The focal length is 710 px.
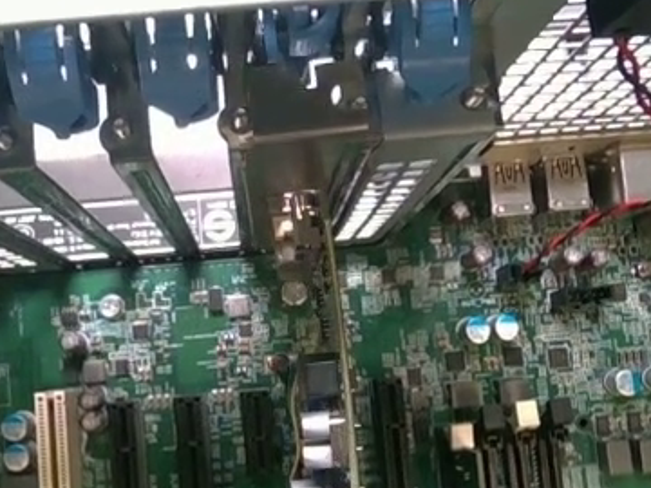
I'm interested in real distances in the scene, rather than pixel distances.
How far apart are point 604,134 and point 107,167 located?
14.4 cm

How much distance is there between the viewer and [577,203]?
0.226 meters

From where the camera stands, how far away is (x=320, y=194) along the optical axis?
0.521 ft

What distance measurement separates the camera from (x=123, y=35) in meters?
0.116

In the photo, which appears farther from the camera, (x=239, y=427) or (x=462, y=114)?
(x=239, y=427)

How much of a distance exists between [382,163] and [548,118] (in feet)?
0.246

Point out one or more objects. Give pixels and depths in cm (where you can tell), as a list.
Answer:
- motherboard [234,317]: 22.4 cm
- gpu [326,425]

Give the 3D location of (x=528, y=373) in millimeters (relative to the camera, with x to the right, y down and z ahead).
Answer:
(65, 42, 231)

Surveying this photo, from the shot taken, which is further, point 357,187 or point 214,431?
point 214,431

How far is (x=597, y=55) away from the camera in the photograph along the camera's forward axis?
0.502 ft

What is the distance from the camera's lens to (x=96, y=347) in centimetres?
21.9

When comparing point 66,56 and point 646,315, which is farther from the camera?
point 646,315

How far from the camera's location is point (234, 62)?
12.1cm

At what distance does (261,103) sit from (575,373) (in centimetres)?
15.8

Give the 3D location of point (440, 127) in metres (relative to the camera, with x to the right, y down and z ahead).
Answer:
(0.020, -0.020, 0.127)

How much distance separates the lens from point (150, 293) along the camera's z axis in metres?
0.224

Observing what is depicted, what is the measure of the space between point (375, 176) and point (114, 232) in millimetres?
78

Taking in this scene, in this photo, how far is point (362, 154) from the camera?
0.134 m
